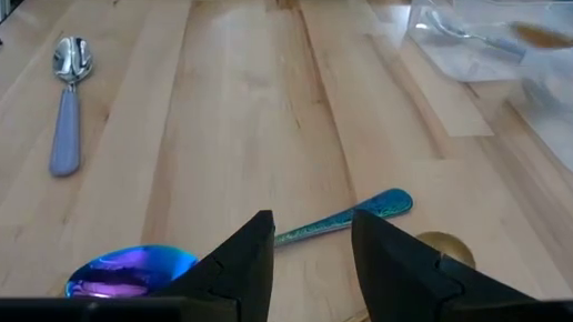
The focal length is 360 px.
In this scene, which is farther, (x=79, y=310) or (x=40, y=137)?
(x=40, y=137)

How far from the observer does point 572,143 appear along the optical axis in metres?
0.29

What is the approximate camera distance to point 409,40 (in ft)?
1.35

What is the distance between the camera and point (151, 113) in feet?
0.98

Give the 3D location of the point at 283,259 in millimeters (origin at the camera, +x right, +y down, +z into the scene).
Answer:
(-2, 58, 215)

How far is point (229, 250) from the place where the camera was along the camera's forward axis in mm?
76

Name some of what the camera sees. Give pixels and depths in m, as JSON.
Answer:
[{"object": "silver spoon", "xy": [68, 126], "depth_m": 0.277}, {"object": "teal-handled blue-purple spoon", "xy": [337, 223], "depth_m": 0.229}]

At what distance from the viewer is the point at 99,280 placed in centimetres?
16.9

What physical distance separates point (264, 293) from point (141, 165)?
0.20 metres

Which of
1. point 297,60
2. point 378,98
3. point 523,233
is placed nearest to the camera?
point 523,233

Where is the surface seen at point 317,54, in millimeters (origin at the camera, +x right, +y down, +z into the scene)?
(32, -112, 380)

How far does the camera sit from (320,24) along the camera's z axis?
16.79 inches

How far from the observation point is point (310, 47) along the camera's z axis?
1.279 ft

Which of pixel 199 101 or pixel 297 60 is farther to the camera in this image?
pixel 297 60

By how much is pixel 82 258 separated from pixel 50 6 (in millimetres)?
361

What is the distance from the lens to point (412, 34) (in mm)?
415

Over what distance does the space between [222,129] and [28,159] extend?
0.462 ft

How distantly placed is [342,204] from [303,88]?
136 millimetres
